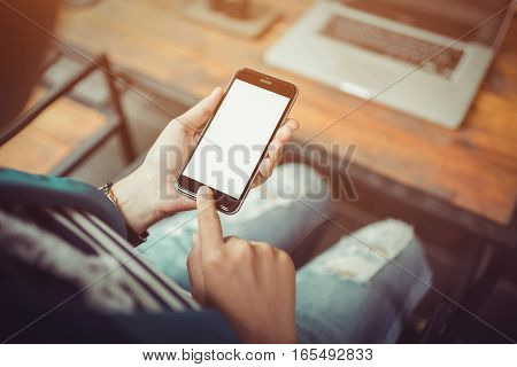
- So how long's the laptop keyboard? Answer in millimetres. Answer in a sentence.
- The span of the laptop keyboard along its longest direction is 260 millimetres.
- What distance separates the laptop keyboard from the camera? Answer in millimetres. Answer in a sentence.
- Relative to the camera, the laptop keyboard sits at a depth of 1161 millimetres.
